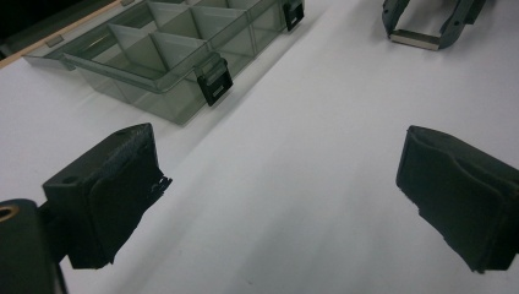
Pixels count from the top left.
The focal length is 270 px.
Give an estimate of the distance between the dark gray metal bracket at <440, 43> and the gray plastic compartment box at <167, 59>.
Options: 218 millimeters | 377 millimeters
218 millimeters
